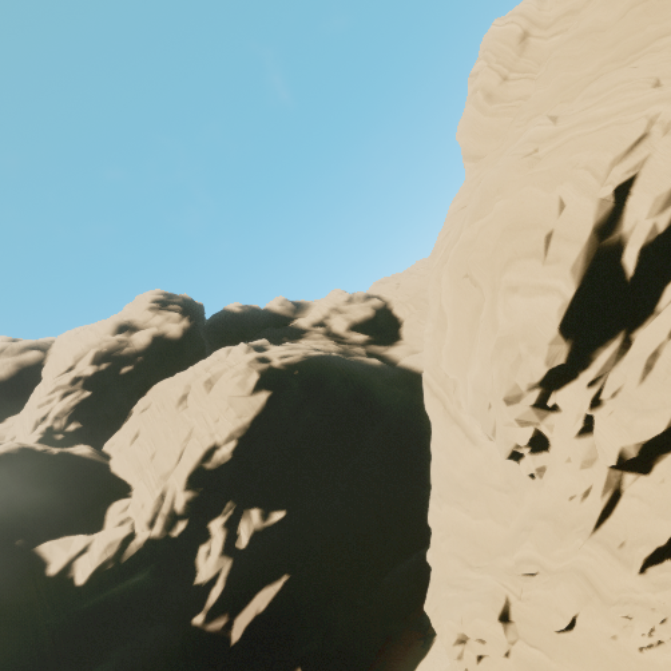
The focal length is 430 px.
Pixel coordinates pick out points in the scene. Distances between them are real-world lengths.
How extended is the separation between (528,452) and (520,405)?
2.91 m

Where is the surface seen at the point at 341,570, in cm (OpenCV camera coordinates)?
(68, 2524, 4599)

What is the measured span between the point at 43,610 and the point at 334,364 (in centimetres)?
4136

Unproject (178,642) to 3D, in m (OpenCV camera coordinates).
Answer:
(-14.17, 27.75, 38.74)

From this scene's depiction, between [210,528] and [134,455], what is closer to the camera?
[210,528]

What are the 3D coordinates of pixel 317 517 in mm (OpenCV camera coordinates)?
(-1984, 20470, 47973)

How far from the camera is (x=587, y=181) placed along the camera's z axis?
15.1m

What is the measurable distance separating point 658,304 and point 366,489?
43.8m

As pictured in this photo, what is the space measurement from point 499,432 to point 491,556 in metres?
7.54

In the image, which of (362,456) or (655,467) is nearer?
(655,467)

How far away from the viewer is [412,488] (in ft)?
178

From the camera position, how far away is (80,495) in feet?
171

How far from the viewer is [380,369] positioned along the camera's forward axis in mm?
68721

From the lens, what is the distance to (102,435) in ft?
196

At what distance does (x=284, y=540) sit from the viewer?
152 feet

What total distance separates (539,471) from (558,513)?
1815 mm

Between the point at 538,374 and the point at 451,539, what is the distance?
43.6ft

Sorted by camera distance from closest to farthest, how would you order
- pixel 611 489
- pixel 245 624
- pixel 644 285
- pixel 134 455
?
pixel 644 285 → pixel 611 489 → pixel 245 624 → pixel 134 455

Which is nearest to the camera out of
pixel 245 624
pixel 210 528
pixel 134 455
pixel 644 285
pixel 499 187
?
pixel 644 285

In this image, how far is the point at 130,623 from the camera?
4095 cm

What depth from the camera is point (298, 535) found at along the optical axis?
46199mm

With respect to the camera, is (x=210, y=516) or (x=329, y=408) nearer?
(x=210, y=516)

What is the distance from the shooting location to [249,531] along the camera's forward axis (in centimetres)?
4513
